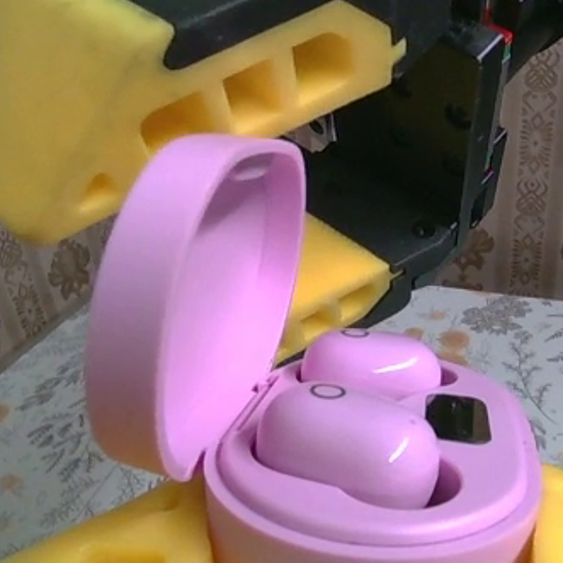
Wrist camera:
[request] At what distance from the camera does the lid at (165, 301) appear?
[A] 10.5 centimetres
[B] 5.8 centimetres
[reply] B
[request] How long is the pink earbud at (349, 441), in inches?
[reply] 0.8 inches
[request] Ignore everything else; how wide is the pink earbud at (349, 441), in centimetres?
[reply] 1.1 centimetres
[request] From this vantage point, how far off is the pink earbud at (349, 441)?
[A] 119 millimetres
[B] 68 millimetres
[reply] B
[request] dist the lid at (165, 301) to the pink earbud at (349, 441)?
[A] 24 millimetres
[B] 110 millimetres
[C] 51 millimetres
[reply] A
